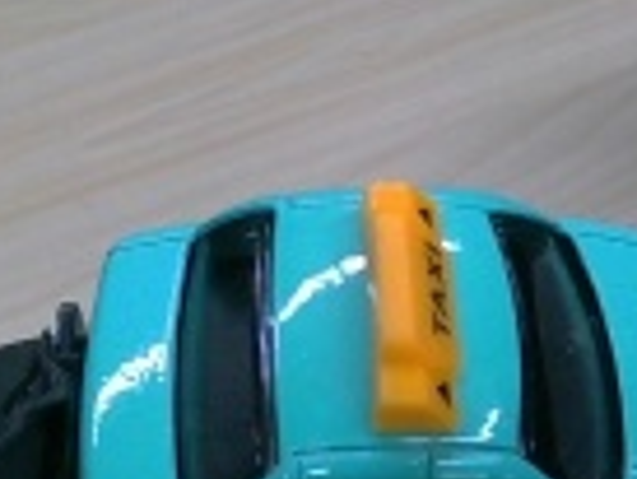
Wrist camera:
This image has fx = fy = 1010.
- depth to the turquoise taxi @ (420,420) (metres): 0.076
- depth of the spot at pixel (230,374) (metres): 0.085
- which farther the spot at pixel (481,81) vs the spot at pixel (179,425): spot at pixel (481,81)
